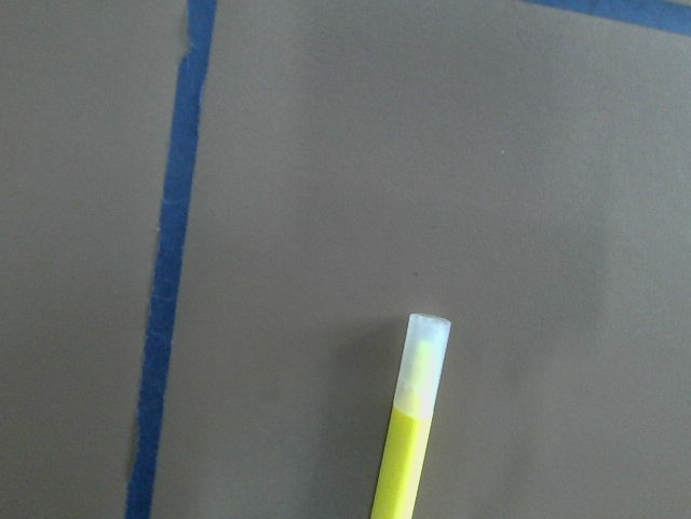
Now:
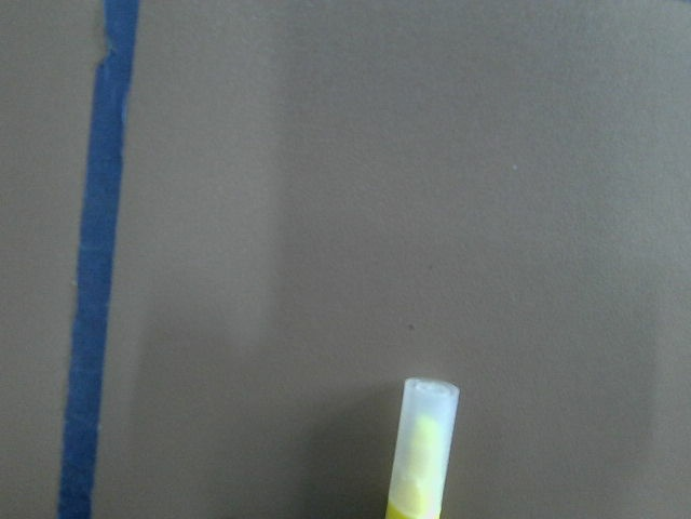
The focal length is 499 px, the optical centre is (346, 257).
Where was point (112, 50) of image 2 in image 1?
[193, 47]
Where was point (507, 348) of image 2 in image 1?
[489, 293]
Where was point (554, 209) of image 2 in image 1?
[531, 186]
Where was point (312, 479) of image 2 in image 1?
[335, 388]
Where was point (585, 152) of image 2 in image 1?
[558, 143]
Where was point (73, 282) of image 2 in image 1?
[157, 229]
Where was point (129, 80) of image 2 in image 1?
[205, 72]
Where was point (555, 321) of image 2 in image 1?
[527, 273]
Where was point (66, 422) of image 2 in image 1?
[147, 336]
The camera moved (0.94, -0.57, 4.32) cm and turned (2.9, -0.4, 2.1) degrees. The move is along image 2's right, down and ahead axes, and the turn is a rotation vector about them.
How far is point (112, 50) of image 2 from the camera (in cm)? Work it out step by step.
Same point in image 1: (193, 47)
Lens distortion: small
Corrected for the turn = (193, 47) rotated by (-2.9, 0.4, -2.1) degrees = (193, 82)
Disparity in x = 193 - 112 = 81 px
Pixels from centre = 193 - 346 = -153 px
Depth = (focal length × move right - pixels from centre × move ahead) / disparity = (499 × 0.94 - (-153) × 4.32) / 81 = (469.06 - (-660.96)) / 81 = 1130.02 / 81 = 14.0 cm
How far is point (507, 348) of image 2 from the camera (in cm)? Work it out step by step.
Same point in image 1: (489, 293)
Lens distortion: small
Corrected for the turn = (489, 293) rotated by (-2.9, 0.4, -2.1) degrees = (495, 313)
Disparity in y = 313 - 348 = -35 px
Pixels from centre = 313 - 257 = 56 px
Depth = (focal length × move down - pixels from centre × move ahead) / disparity = (499 × (-0.57) - 56 × 4.32) / (-35) = (-284.43 - 241.92) / (-35) = -526.35 / (-35) = 15.0 cm
